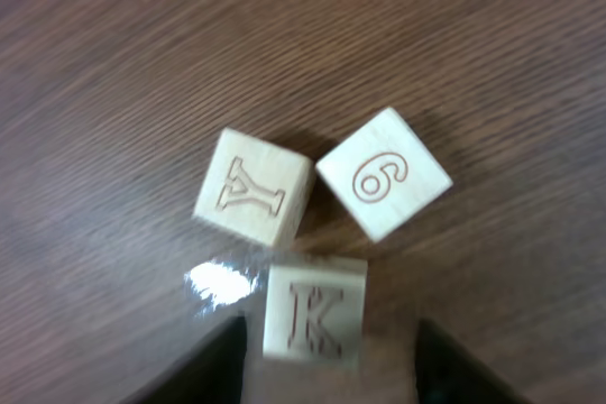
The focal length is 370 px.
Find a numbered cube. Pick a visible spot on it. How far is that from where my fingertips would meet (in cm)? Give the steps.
Where the fingertips would meet: at (330, 335), depth ≈ 9.5 cm
Numbered cube: at (258, 183), depth ≈ 11.3 cm
Ahead = object depth - fingertip depth = 11.3 - 9.5 = 1.8 cm
Right of the fingertips ≈ -2.2 cm
Down from the fingertips ≈ -4.0 cm
Distance = √(ahead² + right² + down²) = √(1.8² + (-2.2)² + (-4.0)²) = 4.9 cm
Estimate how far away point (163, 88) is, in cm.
15.0
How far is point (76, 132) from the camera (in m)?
0.15
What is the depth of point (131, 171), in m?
0.15
